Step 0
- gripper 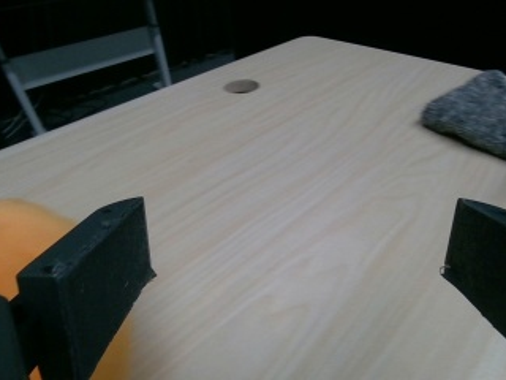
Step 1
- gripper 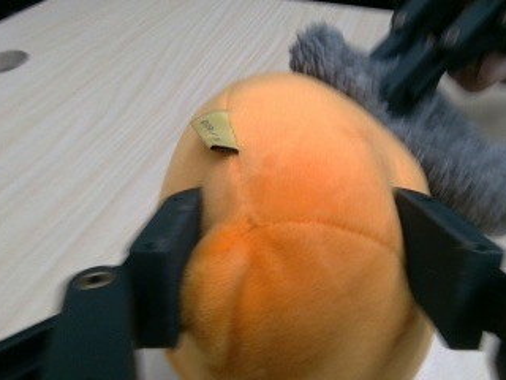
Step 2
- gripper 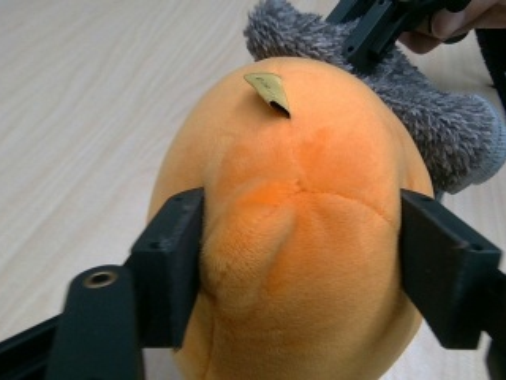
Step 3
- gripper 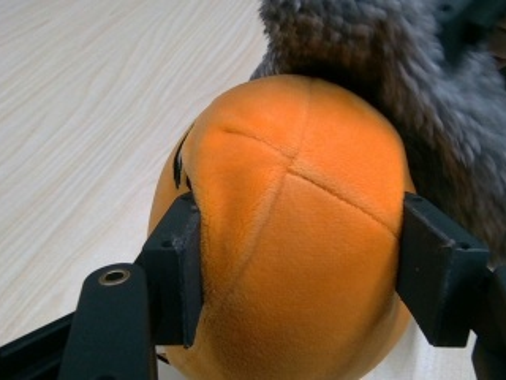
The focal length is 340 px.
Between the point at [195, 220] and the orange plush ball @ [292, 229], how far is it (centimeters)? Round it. Straight line: 2 centimeters.
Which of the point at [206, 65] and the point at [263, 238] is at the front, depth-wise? Should be the point at [263, 238].
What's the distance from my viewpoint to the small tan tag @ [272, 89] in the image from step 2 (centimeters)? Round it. I'd estimate 9 centimeters.
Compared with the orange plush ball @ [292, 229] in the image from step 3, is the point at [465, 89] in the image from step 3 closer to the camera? No
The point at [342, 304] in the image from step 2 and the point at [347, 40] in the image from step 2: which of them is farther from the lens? The point at [347, 40] in the image from step 2, by depth.
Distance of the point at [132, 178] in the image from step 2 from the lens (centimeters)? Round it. Approximately 24 centimeters.
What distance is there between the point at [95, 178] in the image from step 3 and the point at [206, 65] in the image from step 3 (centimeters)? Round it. Roughly 16 centimeters in a straight line.
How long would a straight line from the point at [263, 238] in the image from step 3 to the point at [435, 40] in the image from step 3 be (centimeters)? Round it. ~8 centimeters
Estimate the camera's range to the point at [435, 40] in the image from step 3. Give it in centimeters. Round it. Close to 10 centimeters.
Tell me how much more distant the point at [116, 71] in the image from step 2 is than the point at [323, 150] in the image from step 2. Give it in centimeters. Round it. The gap is 24 centimeters.
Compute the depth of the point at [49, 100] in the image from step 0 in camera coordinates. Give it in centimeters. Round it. 213 centimeters or so.
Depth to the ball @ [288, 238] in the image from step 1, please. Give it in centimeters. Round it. Close to 8 centimeters.
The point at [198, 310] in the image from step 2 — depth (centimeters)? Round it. Depth: 9 centimeters.
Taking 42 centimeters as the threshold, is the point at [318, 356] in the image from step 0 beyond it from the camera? No
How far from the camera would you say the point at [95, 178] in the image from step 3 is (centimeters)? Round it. The camera is 26 centimeters from the point at [95, 178] in the image from step 3.
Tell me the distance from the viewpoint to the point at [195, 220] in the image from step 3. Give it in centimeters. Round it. Estimated at 8 centimeters.
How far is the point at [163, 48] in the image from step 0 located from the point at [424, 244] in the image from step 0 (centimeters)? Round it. ~235 centimeters
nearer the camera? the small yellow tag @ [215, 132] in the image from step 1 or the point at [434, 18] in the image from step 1 the small yellow tag @ [215, 132] in the image from step 1
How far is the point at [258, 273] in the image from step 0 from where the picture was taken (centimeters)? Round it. 24 centimeters, roughly.
